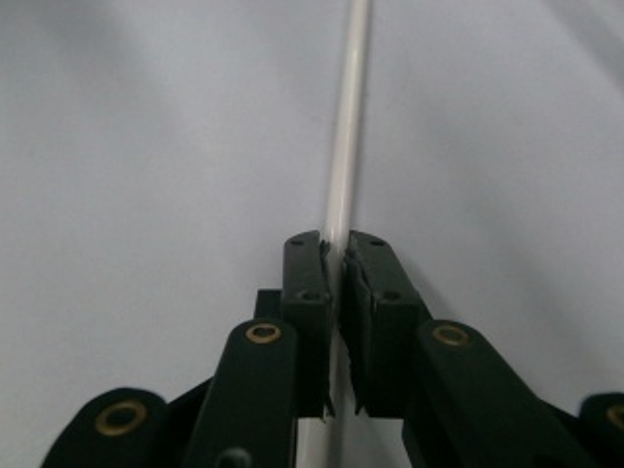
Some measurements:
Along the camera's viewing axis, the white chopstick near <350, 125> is one hundred twenty-three millimetres out.
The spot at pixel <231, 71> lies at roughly one hundred twenty-nine millimetres from the camera.
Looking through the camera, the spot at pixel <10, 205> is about one hundred twenty-one millimetres away.
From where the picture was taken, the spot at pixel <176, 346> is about one hundred eleven millimetres away.
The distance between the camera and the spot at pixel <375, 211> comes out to one hundred seventeen millimetres.
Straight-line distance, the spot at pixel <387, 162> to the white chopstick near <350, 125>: fifteen millimetres.
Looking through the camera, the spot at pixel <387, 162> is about one hundred twenty millimetres away.
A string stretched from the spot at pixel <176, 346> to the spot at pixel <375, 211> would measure sixty-five millimetres.
